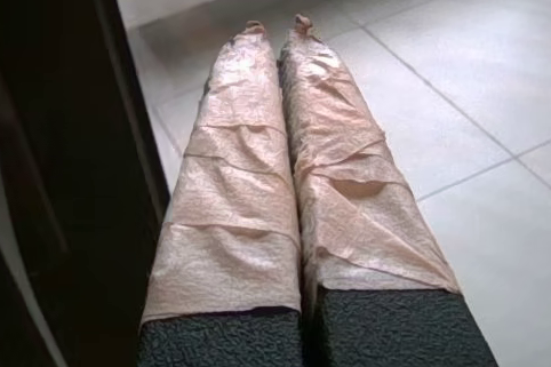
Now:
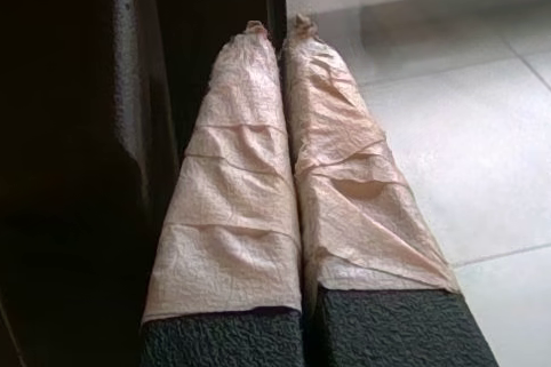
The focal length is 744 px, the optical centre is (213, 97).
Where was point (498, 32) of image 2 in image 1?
[338, 7]
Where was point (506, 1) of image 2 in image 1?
out of view
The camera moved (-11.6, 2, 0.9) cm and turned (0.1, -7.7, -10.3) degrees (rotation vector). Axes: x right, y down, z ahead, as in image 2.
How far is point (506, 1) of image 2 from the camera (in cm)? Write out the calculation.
In image 1: out of view, so can't triangulate
Depth ~ 224.3 cm
